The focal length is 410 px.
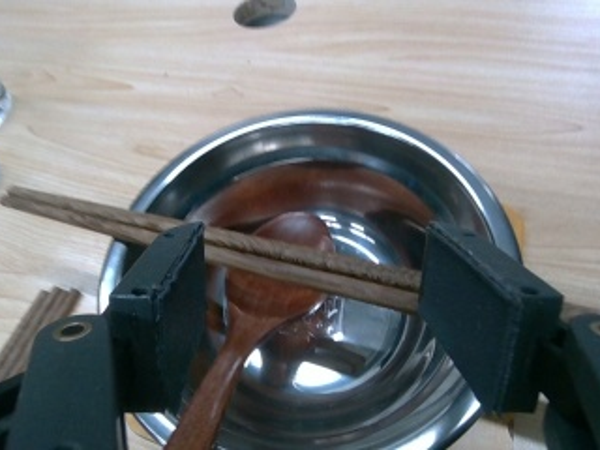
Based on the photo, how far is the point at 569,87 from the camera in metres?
0.23

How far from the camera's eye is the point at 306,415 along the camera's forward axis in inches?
5.64

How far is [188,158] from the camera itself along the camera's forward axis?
0.536ft

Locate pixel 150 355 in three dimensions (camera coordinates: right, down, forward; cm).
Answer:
(-2.5, 2.2, 6.8)

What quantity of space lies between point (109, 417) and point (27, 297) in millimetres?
184

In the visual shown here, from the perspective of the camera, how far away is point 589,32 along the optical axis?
0.26 meters

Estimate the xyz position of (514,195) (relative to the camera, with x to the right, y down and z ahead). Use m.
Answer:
(0.101, -0.014, 0.197)

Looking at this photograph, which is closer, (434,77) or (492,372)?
(492,372)

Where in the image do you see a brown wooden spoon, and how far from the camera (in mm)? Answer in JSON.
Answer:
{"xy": [235, 345], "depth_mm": 125}

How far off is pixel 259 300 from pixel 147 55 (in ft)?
0.79

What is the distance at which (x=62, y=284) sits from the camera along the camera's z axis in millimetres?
195

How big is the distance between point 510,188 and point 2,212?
275 millimetres

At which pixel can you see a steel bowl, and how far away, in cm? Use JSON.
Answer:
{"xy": [325, 122], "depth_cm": 16.8}

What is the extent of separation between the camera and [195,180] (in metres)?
0.17

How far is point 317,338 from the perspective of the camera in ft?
0.54

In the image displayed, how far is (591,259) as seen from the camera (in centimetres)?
17.6

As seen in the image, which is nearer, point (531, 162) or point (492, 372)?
point (492, 372)

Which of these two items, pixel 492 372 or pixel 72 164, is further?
pixel 72 164

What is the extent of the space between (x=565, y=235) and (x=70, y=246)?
23.8cm
